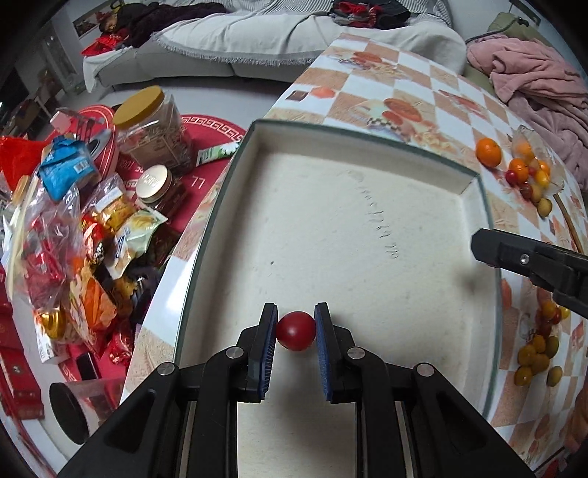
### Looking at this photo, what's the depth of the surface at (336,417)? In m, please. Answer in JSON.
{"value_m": 0.120}

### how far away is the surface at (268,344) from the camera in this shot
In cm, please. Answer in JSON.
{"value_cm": 8.7}

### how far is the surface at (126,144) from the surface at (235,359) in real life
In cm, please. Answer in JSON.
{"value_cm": 42.2}

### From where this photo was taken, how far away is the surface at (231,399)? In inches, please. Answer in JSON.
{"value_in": 2.4}

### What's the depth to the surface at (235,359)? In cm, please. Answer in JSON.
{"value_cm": 7.5}

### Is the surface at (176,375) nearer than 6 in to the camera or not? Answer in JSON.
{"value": true}

